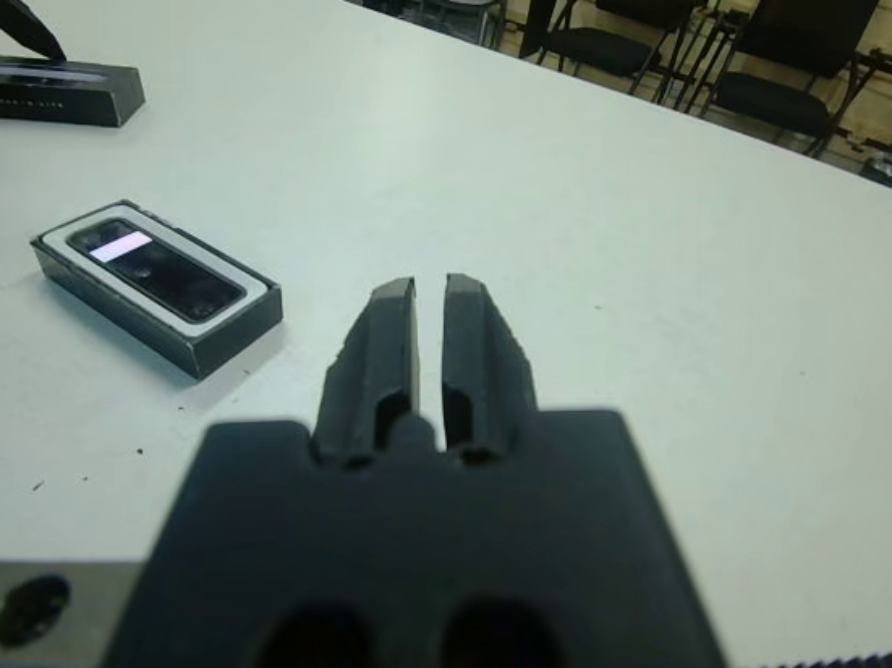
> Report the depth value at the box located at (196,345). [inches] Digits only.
7.3
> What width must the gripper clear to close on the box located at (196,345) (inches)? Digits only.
2.1
